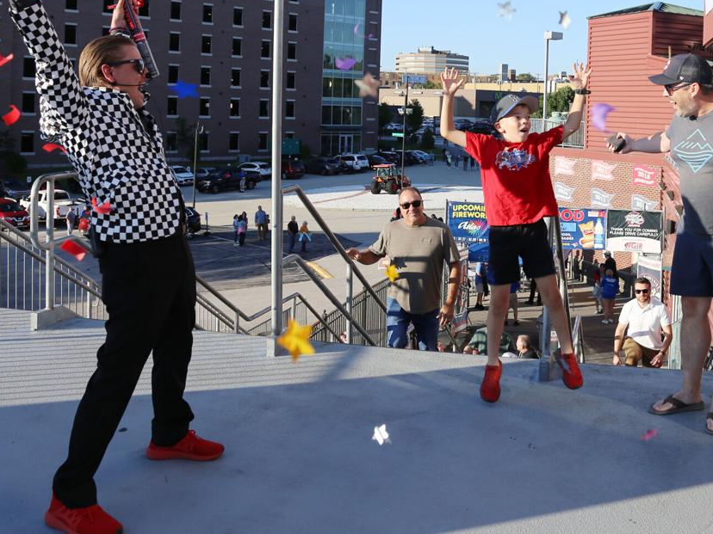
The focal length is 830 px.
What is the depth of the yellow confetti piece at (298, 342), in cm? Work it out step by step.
Opposite edges: (293, 319), (293, 360)
Real size ≈ 24.7 cm
Size in pixels = 360 - 319 = 41 px
Depth = focal length × real size / size in pixels = 830 × 24.7 / 41 = 500.0 cm
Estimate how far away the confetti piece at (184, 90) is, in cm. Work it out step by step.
Opposite edges: (171, 89), (197, 88)
Real size ≈ 20.3 cm
Size in pixels = √((197 - 171)² + (89 - 88)²) = 26 px
Depth = focal length × real size / size in pixels = 830 × 20.3 / 26 = 648.0 cm
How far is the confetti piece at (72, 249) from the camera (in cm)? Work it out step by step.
Opposite edges: (62, 241), (86, 255)
Real size ≈ 19.4 cm
Size in pixels = √((86 - 62)² + (255 - 241)²) = 28 px
Depth = focal length × real size / size in pixels = 830 × 19.4 / 28 = 575.1 cm
